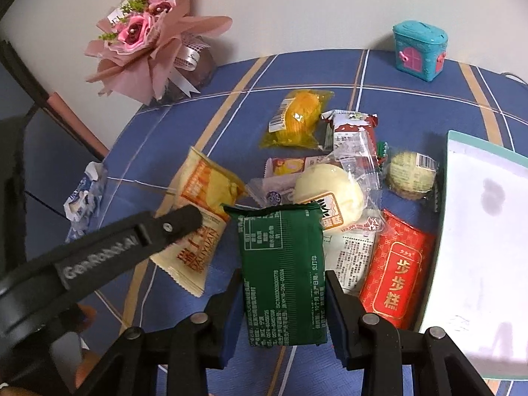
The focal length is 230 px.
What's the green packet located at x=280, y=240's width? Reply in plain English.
About 3.9 cm.
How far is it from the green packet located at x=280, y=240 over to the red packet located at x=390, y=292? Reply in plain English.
Estimated: 11.1 cm.
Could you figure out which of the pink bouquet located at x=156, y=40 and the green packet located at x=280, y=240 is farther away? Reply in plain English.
I'd go with the pink bouquet.
